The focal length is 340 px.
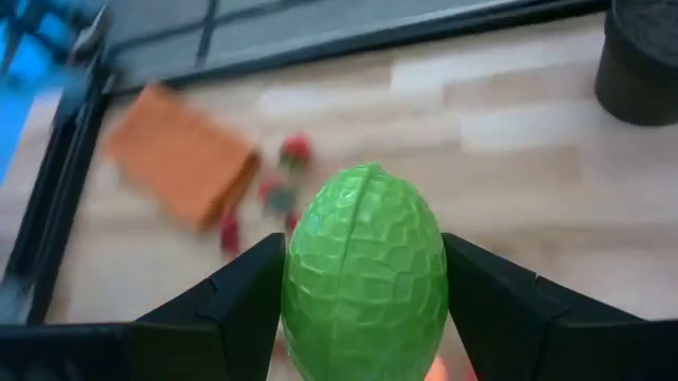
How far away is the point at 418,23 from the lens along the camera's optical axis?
38.6 centimetres

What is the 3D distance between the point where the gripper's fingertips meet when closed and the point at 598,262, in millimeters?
264

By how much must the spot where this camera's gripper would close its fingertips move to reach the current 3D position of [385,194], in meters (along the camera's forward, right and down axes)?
(-0.016, 0.002, -0.017)

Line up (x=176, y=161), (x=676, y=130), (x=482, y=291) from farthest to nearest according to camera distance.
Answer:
1. (x=176, y=161)
2. (x=676, y=130)
3. (x=482, y=291)

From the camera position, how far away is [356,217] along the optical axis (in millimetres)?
88

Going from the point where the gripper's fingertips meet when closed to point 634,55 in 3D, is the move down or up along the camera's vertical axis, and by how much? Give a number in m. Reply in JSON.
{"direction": "up", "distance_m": 0.110}

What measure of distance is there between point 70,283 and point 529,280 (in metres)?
0.56

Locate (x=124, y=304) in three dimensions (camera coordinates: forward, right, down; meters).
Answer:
(0.412, -0.257, 0.139)

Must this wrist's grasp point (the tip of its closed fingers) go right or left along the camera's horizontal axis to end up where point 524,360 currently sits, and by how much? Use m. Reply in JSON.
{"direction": "right", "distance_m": 0.026}

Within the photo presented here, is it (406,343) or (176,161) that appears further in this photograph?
(176,161)

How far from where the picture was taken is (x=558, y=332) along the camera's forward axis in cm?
5.9

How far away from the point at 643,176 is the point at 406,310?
0.32 metres

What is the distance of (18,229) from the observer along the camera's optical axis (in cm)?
51.0

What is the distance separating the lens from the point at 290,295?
0.297 ft

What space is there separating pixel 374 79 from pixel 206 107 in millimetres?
237

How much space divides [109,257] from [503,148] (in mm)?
486

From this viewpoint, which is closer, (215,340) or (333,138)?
(215,340)

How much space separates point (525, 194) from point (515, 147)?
1.85 inches

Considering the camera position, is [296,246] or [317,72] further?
[317,72]

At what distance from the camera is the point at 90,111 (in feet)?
1.72

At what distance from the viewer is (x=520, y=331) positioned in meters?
0.07

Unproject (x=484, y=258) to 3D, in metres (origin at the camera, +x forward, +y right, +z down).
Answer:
(0.086, 0.037, 0.017)

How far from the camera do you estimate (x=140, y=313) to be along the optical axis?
0.40m

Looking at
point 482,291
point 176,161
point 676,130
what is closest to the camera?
point 482,291

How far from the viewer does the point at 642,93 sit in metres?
0.26

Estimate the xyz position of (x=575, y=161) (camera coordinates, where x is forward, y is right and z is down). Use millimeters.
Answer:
(305, 213, -25)

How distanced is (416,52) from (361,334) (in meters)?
0.38
